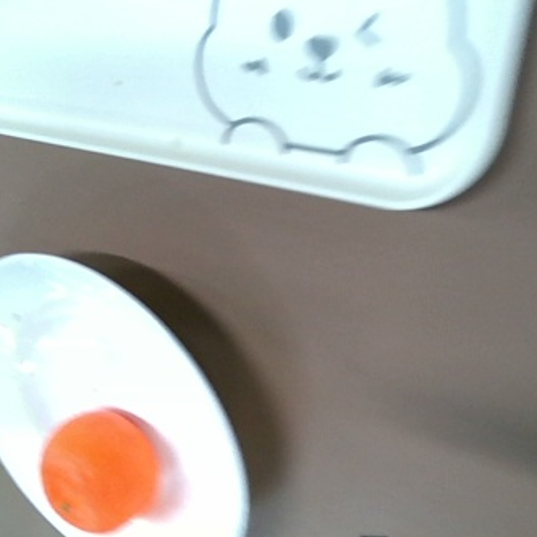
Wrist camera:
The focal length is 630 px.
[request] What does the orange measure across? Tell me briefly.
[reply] Maybe 0.068 meters.
